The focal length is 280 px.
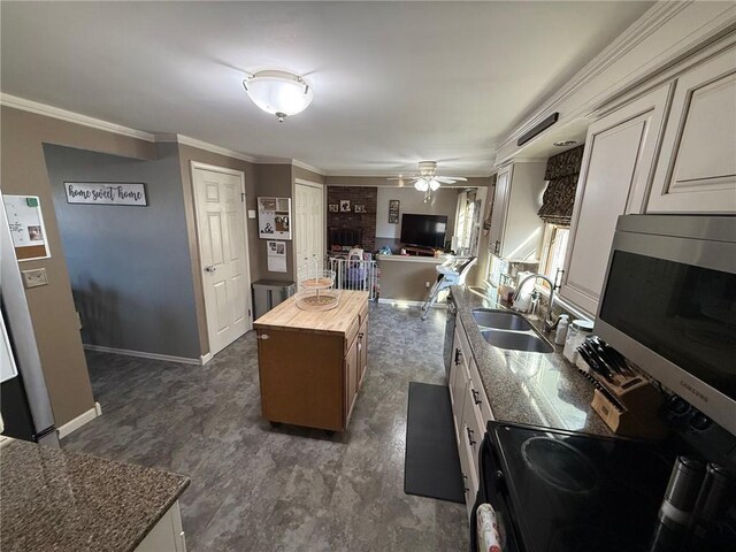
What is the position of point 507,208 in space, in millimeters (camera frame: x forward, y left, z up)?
(2414, -1186, 571)

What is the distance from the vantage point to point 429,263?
16.8 ft

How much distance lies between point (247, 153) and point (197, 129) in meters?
1.11

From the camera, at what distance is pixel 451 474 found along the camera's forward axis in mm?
1898

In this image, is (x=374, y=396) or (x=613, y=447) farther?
(x=374, y=396)

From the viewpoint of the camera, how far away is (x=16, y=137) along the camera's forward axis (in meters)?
1.76

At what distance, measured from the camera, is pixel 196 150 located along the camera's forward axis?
2.83 meters

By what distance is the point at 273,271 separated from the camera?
4.21 m

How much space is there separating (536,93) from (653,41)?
0.68m

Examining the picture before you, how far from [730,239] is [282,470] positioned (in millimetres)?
2318

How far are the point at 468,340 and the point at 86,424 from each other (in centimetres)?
300

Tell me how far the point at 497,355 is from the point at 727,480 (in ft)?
3.13

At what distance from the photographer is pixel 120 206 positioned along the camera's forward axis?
285 cm

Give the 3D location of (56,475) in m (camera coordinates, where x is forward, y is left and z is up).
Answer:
(0.79, 0.86, -0.55)

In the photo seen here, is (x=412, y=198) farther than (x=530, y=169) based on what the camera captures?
Yes

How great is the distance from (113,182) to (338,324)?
2732 millimetres

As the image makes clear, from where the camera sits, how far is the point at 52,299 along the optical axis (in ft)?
6.55

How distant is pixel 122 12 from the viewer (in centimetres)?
94

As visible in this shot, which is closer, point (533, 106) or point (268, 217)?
point (533, 106)

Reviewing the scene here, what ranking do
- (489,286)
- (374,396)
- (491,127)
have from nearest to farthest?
(491,127), (374,396), (489,286)

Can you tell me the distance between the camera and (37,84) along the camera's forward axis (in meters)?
1.55

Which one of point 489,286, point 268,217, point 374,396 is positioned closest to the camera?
point 374,396

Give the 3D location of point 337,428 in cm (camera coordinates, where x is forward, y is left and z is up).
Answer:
(212, 23, -114)
